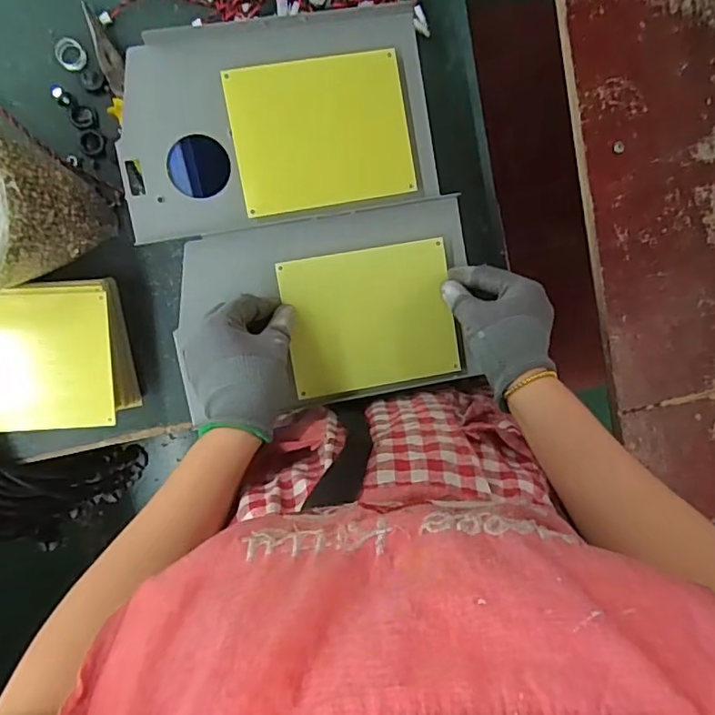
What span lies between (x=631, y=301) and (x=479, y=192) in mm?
192

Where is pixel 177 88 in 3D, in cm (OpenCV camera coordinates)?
(-15.3, -22.9, 47.7)

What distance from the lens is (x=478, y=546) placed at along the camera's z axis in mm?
213

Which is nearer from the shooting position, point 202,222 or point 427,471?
point 427,471

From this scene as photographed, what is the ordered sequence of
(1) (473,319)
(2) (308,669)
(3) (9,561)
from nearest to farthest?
(2) (308,669) < (1) (473,319) < (3) (9,561)

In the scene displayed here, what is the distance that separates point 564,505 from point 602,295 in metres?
0.24

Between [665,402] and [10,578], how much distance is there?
0.87 m

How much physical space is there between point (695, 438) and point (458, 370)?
0.27 meters

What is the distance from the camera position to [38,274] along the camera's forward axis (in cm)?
50.4

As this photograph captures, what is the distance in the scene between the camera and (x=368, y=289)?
509mm

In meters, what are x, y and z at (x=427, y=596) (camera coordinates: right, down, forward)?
(0.024, 0.084, 0.196)

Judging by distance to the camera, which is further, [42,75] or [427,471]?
[42,75]

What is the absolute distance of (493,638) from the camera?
18.1 cm

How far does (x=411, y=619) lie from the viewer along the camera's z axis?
0.624 feet

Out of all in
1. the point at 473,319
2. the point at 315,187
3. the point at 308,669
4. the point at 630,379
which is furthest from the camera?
the point at 630,379

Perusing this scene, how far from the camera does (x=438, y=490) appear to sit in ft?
1.21

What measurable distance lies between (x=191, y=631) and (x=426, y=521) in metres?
0.10

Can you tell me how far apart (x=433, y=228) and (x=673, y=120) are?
26.6 centimetres

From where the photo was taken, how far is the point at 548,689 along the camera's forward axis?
16.6 centimetres

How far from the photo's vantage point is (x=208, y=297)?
1.621 feet

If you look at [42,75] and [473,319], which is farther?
[42,75]

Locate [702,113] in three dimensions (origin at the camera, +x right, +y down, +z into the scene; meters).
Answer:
(0.338, -0.239, 0.548)

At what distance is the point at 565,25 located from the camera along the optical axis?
527mm
